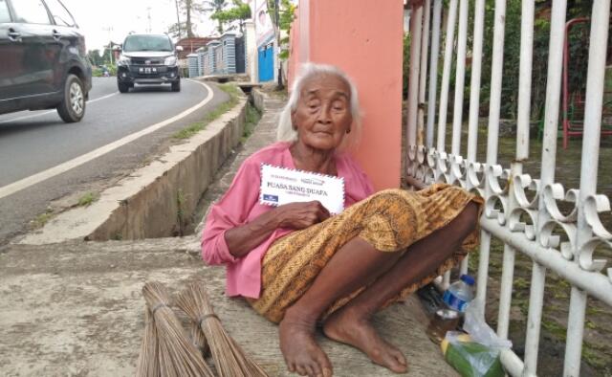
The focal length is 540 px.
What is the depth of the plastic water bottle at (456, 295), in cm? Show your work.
Edges: (472, 276), (449, 308)
True size: about 14.7 cm
Size in pixels = sqrt((472 - 449)^2 + (308 - 276)^2) = 39 px
Distance = focal length * true size / size in pixels = 540 * 14.7 / 39 = 203.5 cm
